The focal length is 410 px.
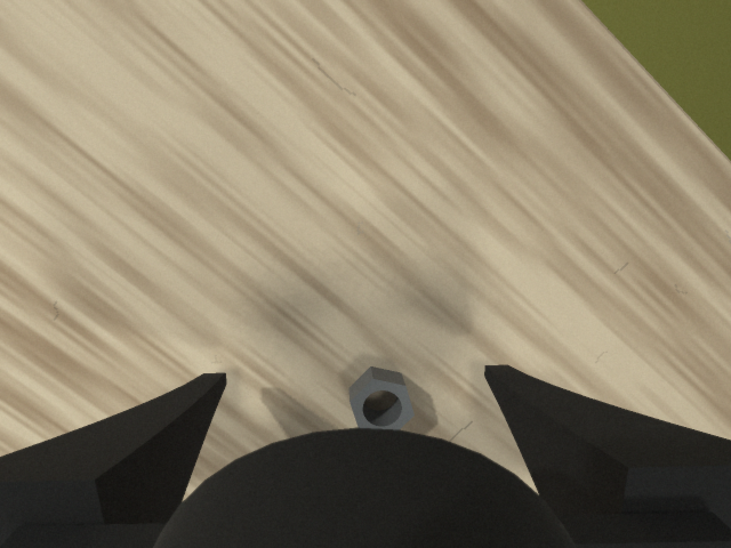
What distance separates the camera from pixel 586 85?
13.1 centimetres

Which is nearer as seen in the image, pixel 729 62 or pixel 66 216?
pixel 66 216

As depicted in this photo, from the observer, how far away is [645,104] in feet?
0.44

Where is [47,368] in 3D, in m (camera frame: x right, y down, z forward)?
(-0.111, 0.033, 0.135)

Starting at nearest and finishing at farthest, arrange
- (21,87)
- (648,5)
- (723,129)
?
(21,87)
(648,5)
(723,129)

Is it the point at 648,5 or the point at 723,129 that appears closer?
the point at 648,5

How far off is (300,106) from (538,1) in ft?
0.25

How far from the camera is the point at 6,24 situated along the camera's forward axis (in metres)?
0.12

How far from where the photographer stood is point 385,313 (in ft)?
0.46

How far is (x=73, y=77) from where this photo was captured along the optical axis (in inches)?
4.67

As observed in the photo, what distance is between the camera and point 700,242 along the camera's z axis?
0.14 meters

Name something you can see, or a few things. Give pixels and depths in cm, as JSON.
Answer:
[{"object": "nut", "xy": [385, 416], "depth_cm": 14.3}]

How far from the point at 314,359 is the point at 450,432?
0.06m

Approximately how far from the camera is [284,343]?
140 millimetres

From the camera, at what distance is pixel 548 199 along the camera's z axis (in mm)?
137

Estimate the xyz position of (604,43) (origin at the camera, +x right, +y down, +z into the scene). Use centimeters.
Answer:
(7.2, -7.0, 12.9)

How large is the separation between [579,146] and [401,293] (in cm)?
7.3

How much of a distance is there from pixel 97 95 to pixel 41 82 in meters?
0.02
